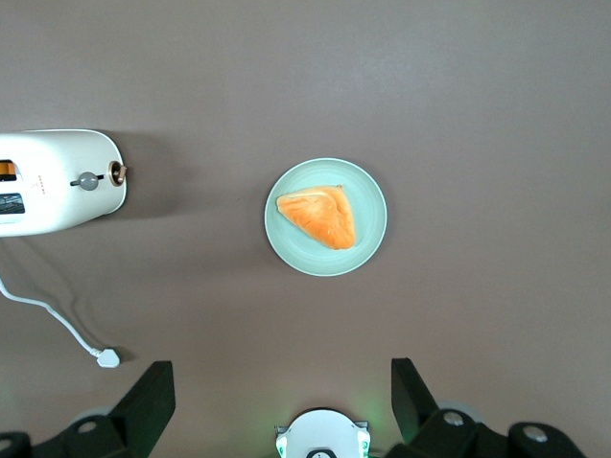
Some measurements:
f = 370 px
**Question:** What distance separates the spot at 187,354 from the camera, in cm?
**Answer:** About 69.8 cm from the camera.

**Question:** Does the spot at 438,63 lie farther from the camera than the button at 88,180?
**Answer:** yes

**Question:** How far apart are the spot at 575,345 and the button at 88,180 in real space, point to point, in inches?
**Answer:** They're about 33.9 in apart.

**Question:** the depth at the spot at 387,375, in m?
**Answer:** Roughly 0.704 m.

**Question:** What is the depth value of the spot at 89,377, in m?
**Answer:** Looks like 0.716 m.

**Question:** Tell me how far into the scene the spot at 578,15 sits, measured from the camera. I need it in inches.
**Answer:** Somewhere near 21.2 in.

